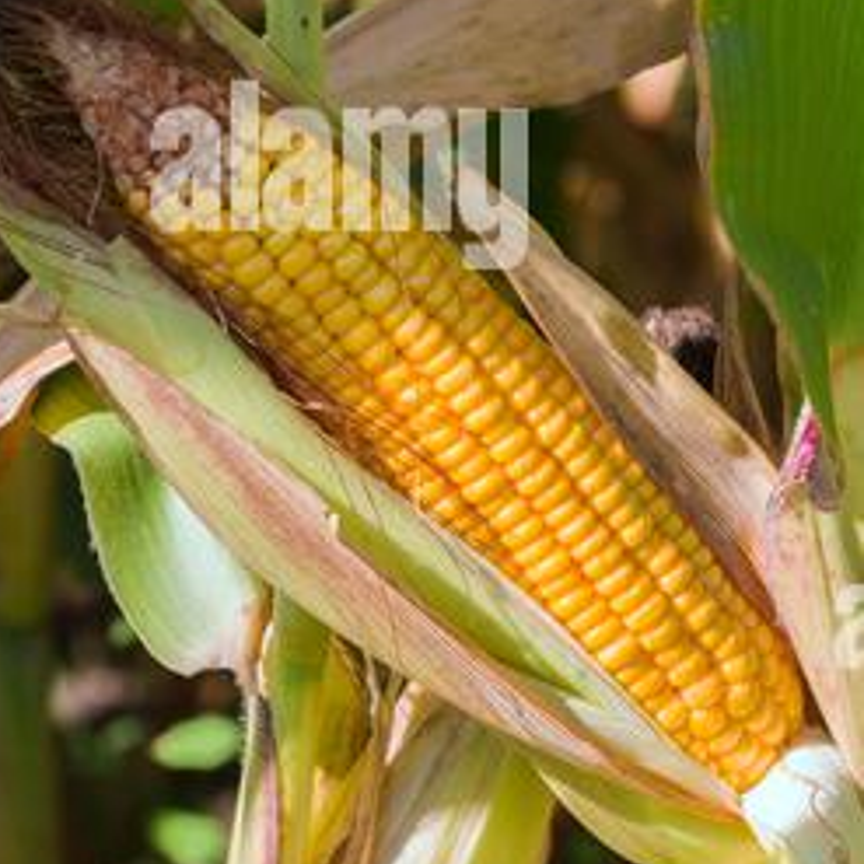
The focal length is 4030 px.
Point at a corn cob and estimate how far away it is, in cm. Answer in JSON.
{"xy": [466, 425], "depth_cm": 74.1}
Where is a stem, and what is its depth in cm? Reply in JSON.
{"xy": [22, 718], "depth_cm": 114.3}
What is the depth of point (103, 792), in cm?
139.2
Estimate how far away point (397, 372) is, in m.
0.739
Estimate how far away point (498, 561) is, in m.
0.756
